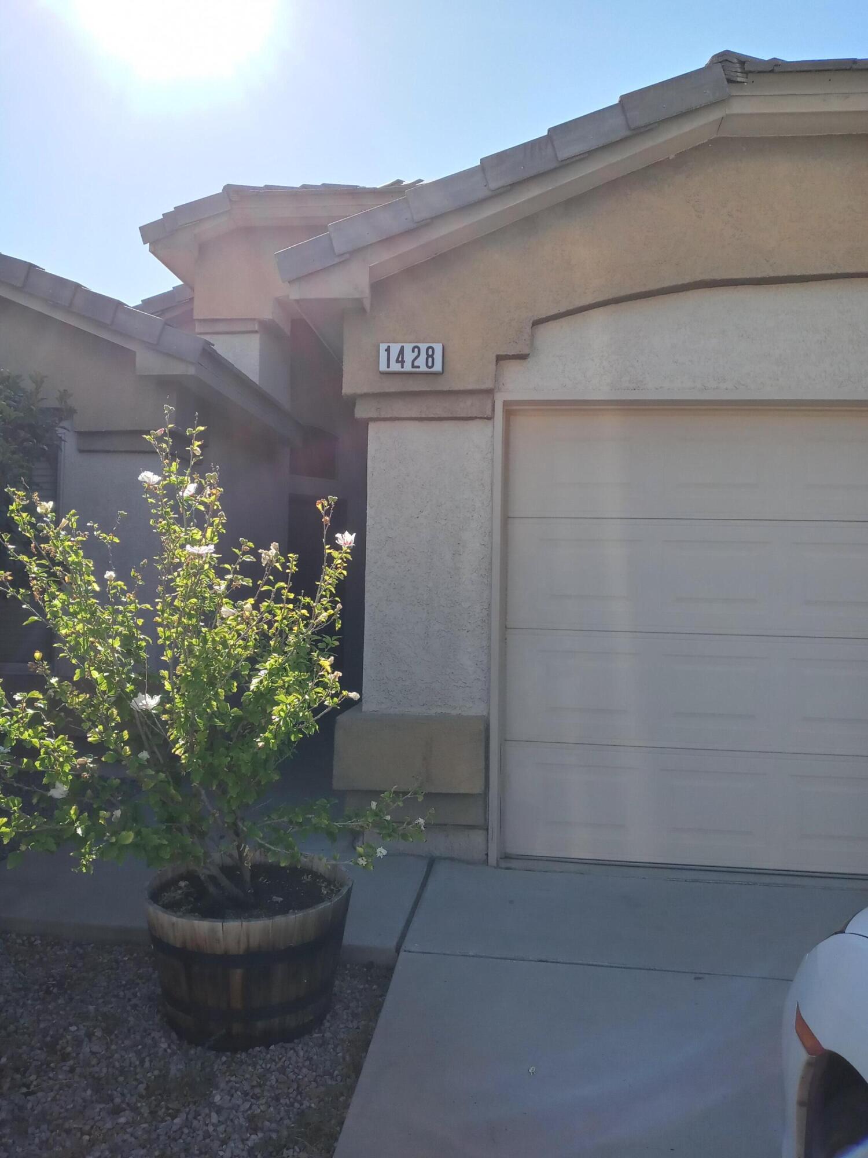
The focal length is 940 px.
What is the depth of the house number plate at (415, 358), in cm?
424.6
